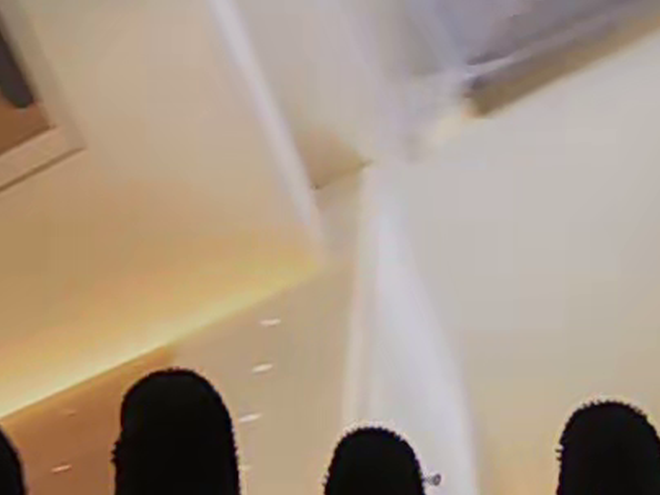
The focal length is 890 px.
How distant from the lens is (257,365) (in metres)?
0.532

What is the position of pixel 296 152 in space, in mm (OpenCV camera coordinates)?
(-17, -52, 520)

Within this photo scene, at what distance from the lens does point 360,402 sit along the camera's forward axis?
1.679 feet

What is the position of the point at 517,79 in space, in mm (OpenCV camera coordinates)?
(98, -87, 470)

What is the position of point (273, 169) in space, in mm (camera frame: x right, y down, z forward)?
(-30, -43, 526)

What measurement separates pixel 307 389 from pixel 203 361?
0.069 meters

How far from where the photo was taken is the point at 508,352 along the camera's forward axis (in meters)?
0.494

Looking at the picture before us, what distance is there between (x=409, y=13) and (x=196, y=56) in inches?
4.94

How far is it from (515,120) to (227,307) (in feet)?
0.658

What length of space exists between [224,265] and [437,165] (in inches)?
5.51

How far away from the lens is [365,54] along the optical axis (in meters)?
0.494

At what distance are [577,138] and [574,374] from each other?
13.1 cm

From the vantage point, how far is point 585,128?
0.487 meters

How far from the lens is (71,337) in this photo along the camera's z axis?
0.571 metres

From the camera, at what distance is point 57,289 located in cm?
57.2

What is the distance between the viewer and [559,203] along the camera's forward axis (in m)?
0.489

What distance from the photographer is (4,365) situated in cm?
58.0

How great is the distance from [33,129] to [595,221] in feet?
1.106
